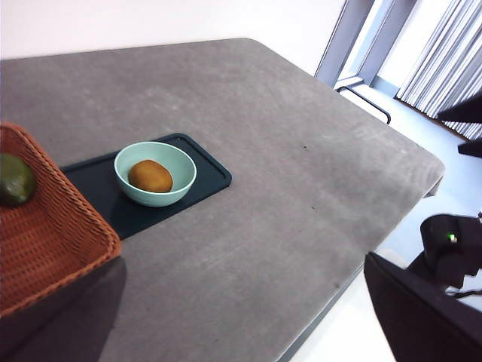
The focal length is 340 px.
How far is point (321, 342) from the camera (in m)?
0.450
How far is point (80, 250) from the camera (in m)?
0.425
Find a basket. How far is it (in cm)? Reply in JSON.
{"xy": [56, 239], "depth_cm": 43.9}
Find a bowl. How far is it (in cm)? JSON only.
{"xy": [179, 165], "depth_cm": 56.8}
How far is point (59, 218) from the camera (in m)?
0.441
